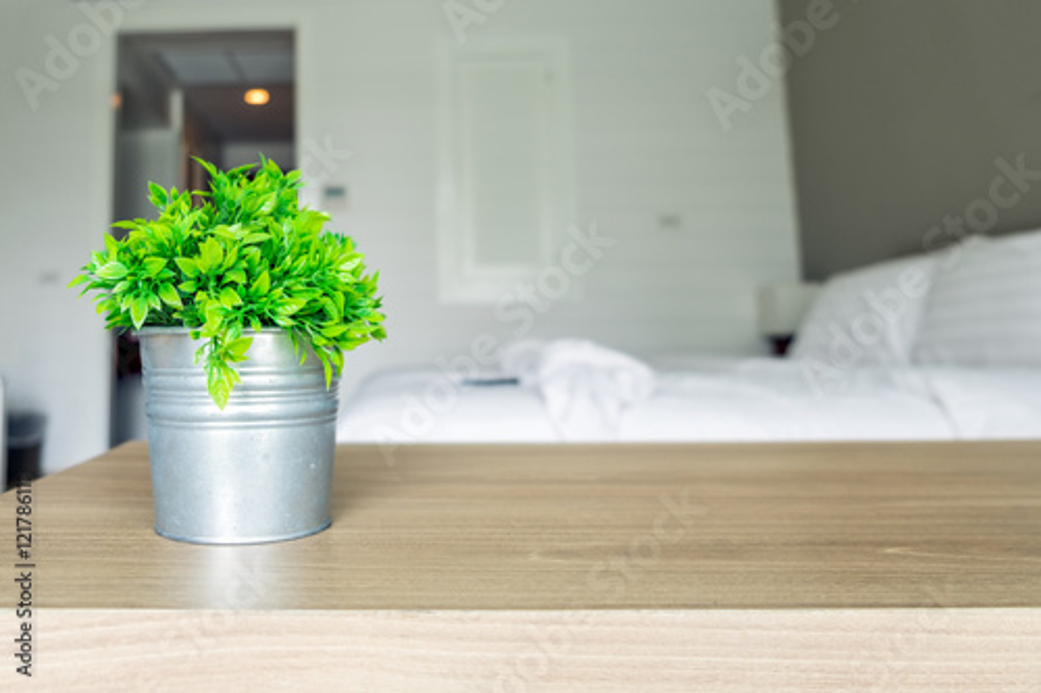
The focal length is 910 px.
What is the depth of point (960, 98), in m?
2.745
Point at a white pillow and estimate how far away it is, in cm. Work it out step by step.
Position in the image: (867, 315)
Endpoints: (798, 358), (935, 265)
Size in pixels = sqrt((935 - 798)^2 + (358 - 265)^2) = 166 px
Real size: about 47.9 cm
Depth = focal length * real size / size in pixels = 910 * 47.9 / 166 = 262.6 cm
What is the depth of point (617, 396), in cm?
172.9
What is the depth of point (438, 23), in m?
3.867
